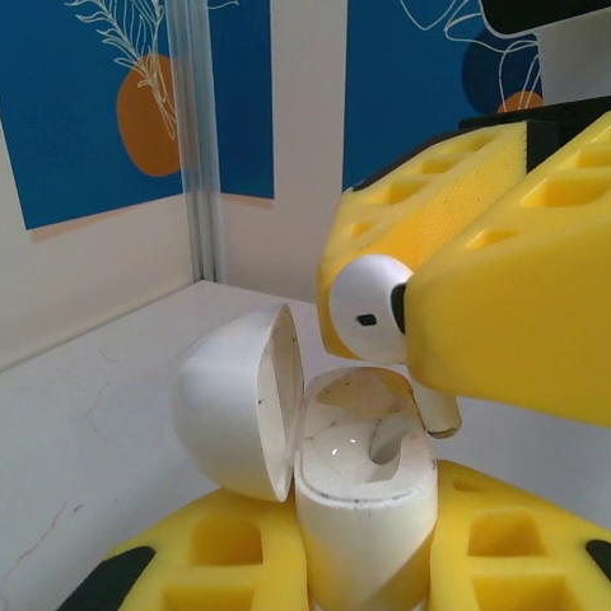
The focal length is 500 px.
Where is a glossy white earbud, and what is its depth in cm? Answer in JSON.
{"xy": [364, 307], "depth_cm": 6.7}
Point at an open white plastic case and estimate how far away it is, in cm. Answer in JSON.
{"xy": [359, 477], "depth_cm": 6.8}
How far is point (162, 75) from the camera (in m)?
0.682
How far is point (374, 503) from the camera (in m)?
0.061
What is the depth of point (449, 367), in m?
0.062
